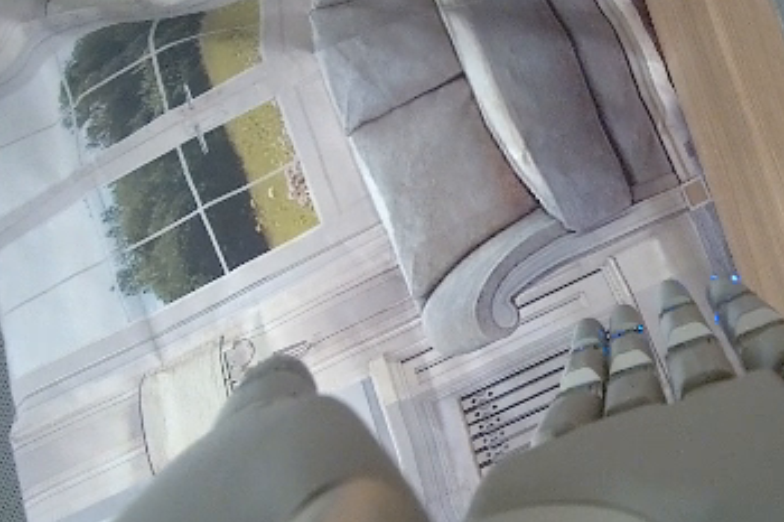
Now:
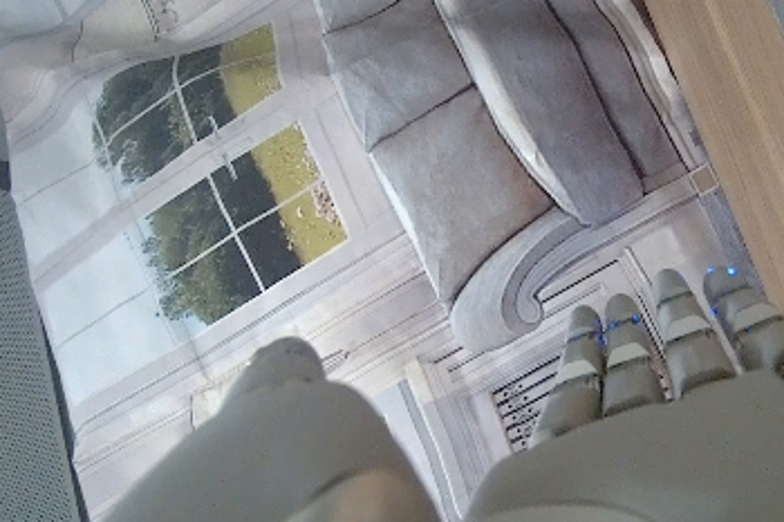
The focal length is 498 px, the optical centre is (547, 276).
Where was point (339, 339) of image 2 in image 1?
[303, 329]
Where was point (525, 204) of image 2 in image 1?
[508, 204]
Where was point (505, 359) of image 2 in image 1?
[476, 364]
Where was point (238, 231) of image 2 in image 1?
[205, 208]
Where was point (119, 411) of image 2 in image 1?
[65, 387]
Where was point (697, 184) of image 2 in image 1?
[689, 197]
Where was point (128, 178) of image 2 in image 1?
[93, 142]
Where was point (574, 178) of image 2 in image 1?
[561, 180]
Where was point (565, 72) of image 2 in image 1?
[559, 70]
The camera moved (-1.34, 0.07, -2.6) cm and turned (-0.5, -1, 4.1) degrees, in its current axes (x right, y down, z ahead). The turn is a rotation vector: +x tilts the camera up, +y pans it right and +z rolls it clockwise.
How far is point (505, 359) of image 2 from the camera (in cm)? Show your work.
Match in image 1: (476, 364)
Lens distortion: small
Without the rotation = (476, 364) rotated by (0.5, 1, -4.1) degrees = (491, 364)
Parallax in x = 491 - 505 = -14 px
Pixels from centre = 491 - 547 = -56 px
Depth = (focal length * move right - pixels from centre * move ahead) / parallax = (498 * (-1.34) - (-56) * (-2.6)) / (-14) = (-667.32 - 145.6) / (-14) = -812.92 / (-14) = 58.1 cm
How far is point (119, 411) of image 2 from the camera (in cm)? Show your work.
Match in image 1: (65, 387)
Lens distortion: small, but non-square pixels can throw off triangulation
Depth by eye ≈ 65.7 cm
